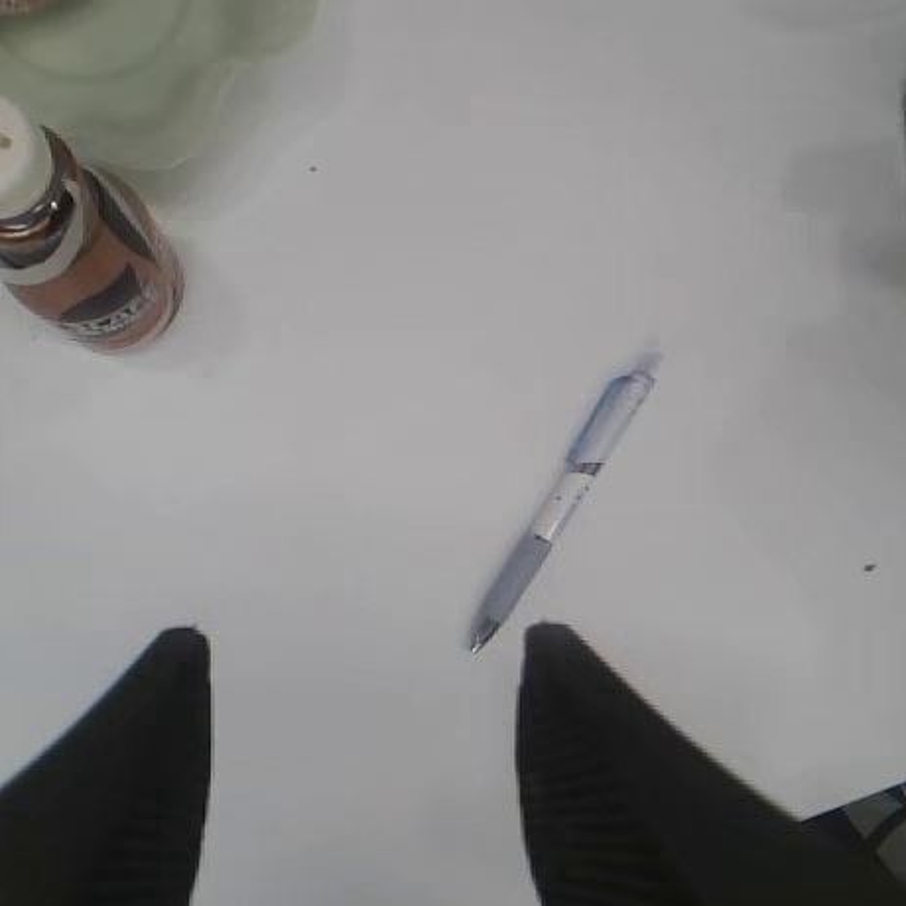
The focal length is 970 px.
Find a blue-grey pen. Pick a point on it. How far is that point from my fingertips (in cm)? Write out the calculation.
Where the fingertips would meet: at (365, 696), depth: about 12.0 cm
Blue-grey pen: at (627, 392), depth: about 41.2 cm
Ahead = object depth - fingertip depth = 41.2 - 12.0 = 29.2 cm
Right of the fingertips: about 11.7 cm
Down from the fingertips: about -5.2 cm
Straight-line distance = sqrt(ahead^2 + right^2 + down^2) = sqrt(29.2^2 + 11.7^2 + (-5.2)^2) = 31.9 cm
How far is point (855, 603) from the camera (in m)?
0.413
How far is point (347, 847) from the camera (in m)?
0.405
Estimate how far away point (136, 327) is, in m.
0.385
